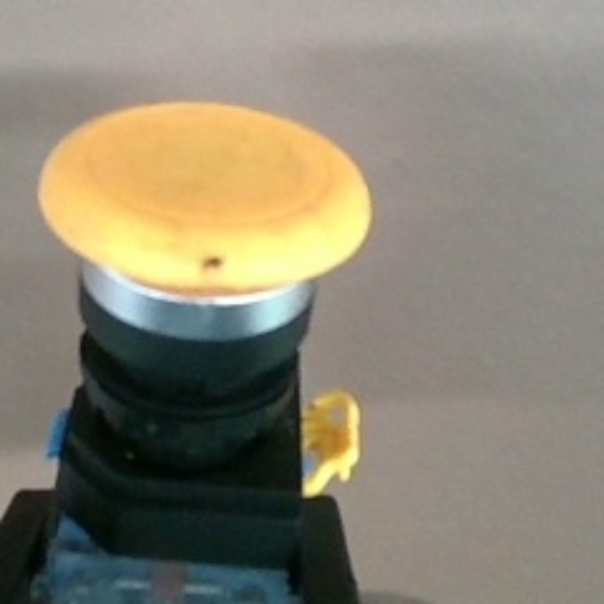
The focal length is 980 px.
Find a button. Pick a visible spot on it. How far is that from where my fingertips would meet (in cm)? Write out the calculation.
Where the fingertips would meet: at (173, 586), depth ≈ 16.4 cm
Button: at (200, 285), depth ≈ 10.2 cm
Ahead = object depth − fingertip depth = 10.2 − 16.4 = -6.2 cm
Right of the fingertips ≈ 0.7 cm
Down from the fingertips ≈ -5.5 cm
Straight-line distance = √(ahead² + right² + down²) = √((-6.2)² + 0.7² + (-5.5)²) = 8.3 cm
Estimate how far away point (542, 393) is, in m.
0.227
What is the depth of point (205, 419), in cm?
11.7
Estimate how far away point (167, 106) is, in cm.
12.7
